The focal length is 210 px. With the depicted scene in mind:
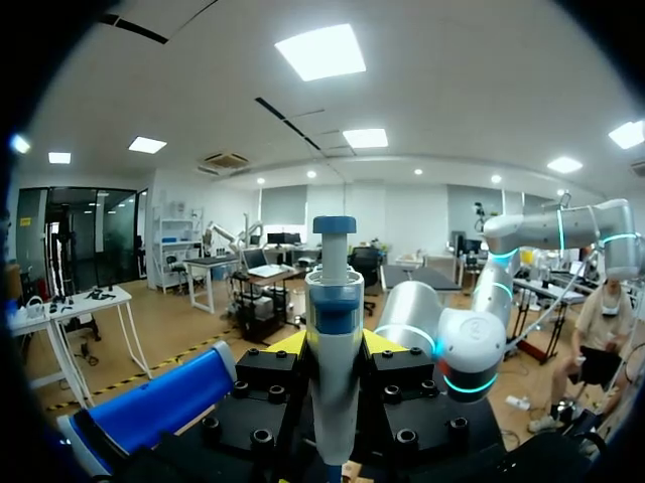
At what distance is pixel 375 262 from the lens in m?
3.29

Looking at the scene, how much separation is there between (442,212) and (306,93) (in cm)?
433.0

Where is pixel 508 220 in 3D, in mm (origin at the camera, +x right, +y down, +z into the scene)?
(453, -80, 411)

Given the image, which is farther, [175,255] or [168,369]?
[175,255]

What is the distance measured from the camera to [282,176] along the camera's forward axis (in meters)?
4.73

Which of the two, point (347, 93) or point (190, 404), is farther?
point (347, 93)

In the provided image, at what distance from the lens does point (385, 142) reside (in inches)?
113.24

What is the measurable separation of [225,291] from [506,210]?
22.826 ft

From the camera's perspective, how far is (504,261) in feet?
1.40

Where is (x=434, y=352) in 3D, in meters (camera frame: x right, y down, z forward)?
(0.146, 0.145, 0.258)

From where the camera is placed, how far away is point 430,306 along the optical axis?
29.9cm

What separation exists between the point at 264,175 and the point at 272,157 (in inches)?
35.67

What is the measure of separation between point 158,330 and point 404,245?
5.19 m

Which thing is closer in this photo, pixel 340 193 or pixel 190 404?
pixel 190 404

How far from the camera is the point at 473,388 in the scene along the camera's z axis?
0.21m

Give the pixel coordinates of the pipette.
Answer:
(335, 292)

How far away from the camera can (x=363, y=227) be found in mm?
5236

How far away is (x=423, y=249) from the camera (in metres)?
4.95
